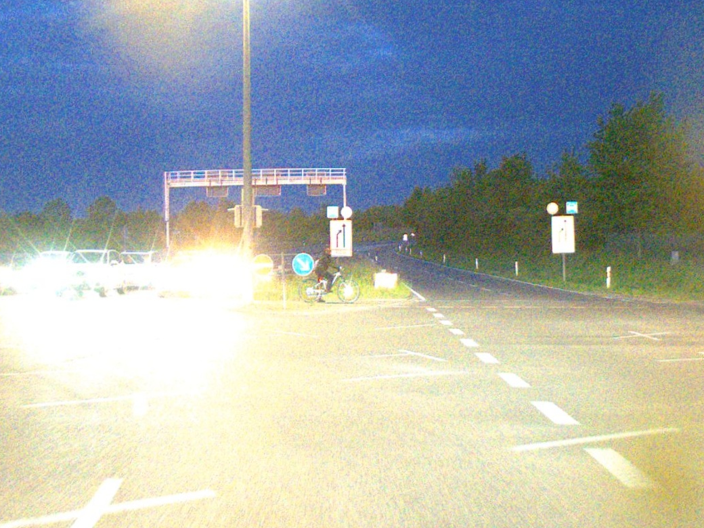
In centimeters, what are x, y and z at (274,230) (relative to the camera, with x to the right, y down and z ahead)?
(-217, -90, 3058)

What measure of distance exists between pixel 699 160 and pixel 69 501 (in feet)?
183

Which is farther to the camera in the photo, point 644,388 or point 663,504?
point 644,388

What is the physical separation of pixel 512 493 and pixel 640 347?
12.4 metres

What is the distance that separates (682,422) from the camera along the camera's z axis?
10.4 meters

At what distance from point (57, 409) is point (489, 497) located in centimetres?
542

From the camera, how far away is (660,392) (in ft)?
41.9

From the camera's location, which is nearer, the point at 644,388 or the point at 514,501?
the point at 514,501

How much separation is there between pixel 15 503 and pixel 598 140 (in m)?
56.9

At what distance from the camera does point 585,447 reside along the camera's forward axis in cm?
900

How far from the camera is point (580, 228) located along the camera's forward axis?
7552 cm

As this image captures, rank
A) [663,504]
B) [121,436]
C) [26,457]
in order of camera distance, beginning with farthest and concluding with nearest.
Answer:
[121,436] → [26,457] → [663,504]

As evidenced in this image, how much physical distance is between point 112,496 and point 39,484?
2.12 feet

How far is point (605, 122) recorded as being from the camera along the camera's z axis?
6078cm

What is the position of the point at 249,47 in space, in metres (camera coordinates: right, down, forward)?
(-3.08, -6.20, 32.87)

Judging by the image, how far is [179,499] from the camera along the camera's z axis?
708cm

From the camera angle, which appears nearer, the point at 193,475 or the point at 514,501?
the point at 514,501

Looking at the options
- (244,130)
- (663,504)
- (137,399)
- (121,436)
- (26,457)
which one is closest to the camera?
(663,504)

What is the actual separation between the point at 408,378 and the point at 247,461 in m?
5.89

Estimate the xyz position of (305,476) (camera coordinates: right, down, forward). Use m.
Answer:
(-0.33, 1.43, 7.74)

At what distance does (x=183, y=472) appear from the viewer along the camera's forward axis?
25.8ft

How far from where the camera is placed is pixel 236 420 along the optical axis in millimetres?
10407

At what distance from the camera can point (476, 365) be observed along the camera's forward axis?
15839mm
